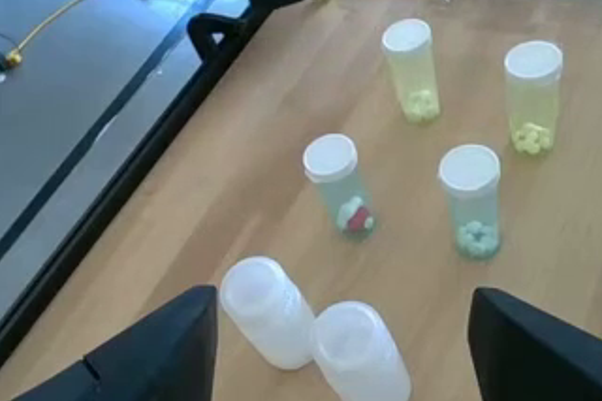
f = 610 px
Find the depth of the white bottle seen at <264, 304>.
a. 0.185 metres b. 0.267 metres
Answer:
b
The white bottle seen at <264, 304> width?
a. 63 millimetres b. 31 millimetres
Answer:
b
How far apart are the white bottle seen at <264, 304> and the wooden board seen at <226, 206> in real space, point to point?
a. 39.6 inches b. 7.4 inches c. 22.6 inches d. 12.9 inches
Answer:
d
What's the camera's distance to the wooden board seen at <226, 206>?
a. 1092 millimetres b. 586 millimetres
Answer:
b
